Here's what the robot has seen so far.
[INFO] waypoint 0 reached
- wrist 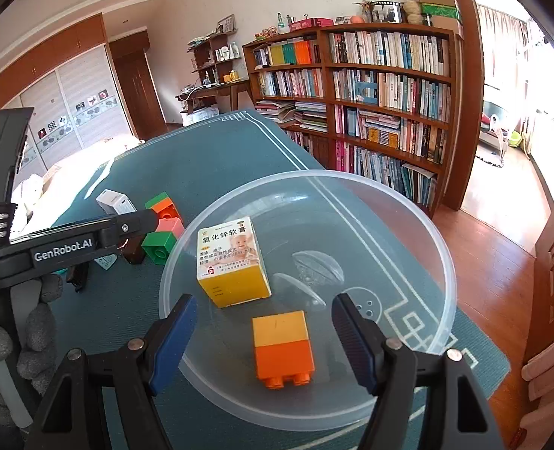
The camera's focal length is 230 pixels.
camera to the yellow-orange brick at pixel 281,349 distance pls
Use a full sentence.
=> Looking through the camera, the yellow-orange brick at pixel 281,349 is about 11.4 centimeters away.
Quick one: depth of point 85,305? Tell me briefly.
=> Point 85,305 sits 18.2 centimeters from the camera.
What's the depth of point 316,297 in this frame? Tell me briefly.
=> The z-distance from the camera to point 316,297 is 16.9 centimeters.
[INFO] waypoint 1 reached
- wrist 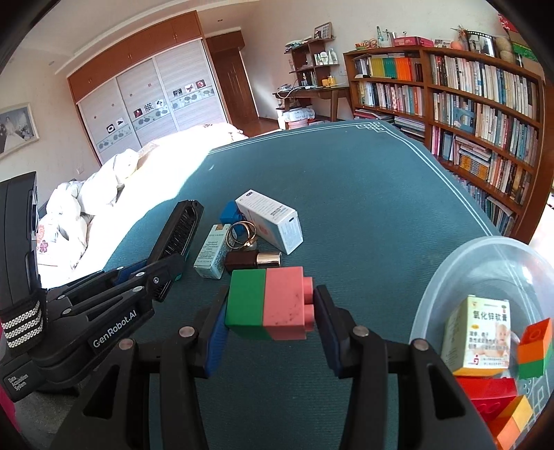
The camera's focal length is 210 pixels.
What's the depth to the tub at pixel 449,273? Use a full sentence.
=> From where the picture was taken, the tub at pixel 449,273 is about 11.9 centimeters away.
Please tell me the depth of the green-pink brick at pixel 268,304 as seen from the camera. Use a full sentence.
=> The depth of the green-pink brick at pixel 268,304 is 9.4 centimeters.
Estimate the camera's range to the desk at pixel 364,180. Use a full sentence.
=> The camera is separated from the desk at pixel 364,180 by 28.2 centimeters.
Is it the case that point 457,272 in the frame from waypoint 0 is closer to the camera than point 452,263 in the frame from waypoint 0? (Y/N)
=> N
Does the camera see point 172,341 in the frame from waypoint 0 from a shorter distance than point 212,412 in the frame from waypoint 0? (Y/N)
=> Y
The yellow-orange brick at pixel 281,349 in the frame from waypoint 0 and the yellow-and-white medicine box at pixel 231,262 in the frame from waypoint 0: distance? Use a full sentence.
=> The estimated distance from the yellow-and-white medicine box at pixel 231,262 in the frame from waypoint 0 to the yellow-orange brick at pixel 281,349 in the frame from waypoint 0 is 6.5 centimeters.
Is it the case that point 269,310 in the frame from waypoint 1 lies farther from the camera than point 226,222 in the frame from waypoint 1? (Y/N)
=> N
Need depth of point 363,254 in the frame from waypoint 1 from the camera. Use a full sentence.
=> From the lens, point 363,254 in the frame from waypoint 1 is about 19.3 centimeters away.
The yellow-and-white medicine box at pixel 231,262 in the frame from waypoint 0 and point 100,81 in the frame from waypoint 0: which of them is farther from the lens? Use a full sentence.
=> Depth comparison of the yellow-and-white medicine box at pixel 231,262 in the frame from waypoint 0 and point 100,81 in the frame from waypoint 0: the farther is point 100,81 in the frame from waypoint 0.
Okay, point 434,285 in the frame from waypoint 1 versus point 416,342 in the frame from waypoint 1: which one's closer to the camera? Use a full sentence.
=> Out of point 434,285 in the frame from waypoint 1 and point 416,342 in the frame from waypoint 1, closest to the camera is point 416,342 in the frame from waypoint 1.
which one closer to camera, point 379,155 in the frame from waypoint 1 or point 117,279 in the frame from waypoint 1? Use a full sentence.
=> Of point 117,279 in the frame from waypoint 1 and point 379,155 in the frame from waypoint 1, the one nearer the lens is point 117,279 in the frame from waypoint 1.
